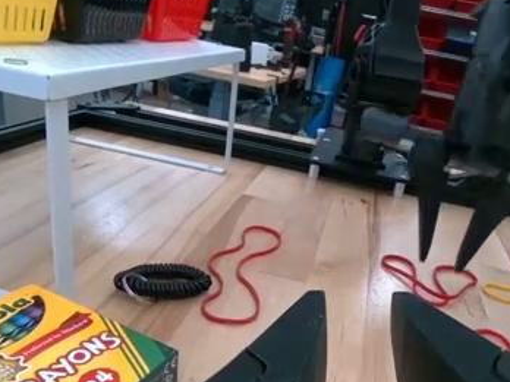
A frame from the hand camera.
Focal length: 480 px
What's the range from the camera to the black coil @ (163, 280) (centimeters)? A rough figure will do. 31 cm from the camera.
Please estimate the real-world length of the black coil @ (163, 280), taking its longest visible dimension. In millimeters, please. It's 60 mm long.
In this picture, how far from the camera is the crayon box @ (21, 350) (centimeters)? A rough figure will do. 21 cm, roughly.
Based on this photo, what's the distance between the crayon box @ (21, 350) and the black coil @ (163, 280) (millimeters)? Just about 108 mm.
